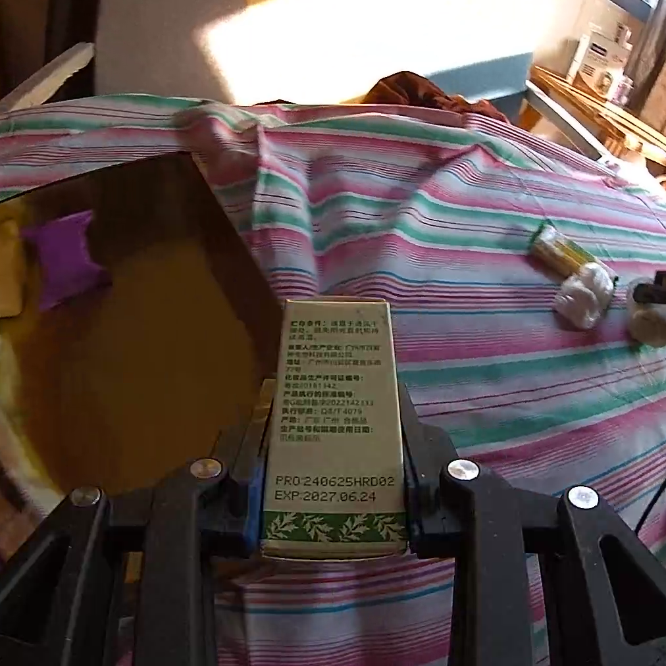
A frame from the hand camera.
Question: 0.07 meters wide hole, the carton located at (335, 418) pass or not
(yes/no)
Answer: yes

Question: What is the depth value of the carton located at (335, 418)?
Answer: approx. 9.4 centimeters

